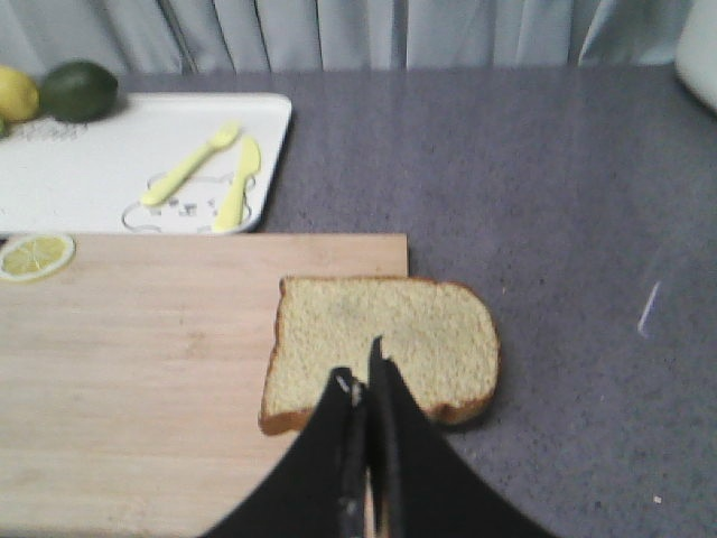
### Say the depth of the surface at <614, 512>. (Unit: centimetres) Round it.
Roughly 29 centimetres.

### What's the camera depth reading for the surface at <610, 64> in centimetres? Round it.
Roughly 72 centimetres.

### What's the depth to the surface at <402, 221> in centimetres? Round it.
Roughly 48 centimetres.

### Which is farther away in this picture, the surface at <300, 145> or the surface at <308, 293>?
The surface at <300, 145>.

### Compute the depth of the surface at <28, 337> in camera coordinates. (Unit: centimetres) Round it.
Roughly 38 centimetres.

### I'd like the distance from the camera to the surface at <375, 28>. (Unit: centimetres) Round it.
Roughly 72 centimetres.

